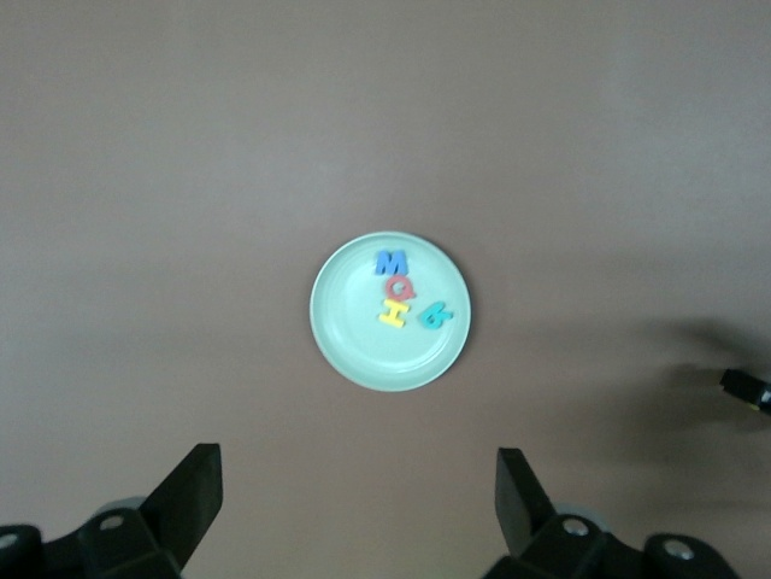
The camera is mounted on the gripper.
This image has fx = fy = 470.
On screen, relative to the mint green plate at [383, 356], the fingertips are lower.
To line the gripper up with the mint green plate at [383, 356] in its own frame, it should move 2 mm to the right and 57 mm down.
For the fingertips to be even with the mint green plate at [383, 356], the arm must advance 441 mm.
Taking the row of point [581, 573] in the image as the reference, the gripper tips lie above it.
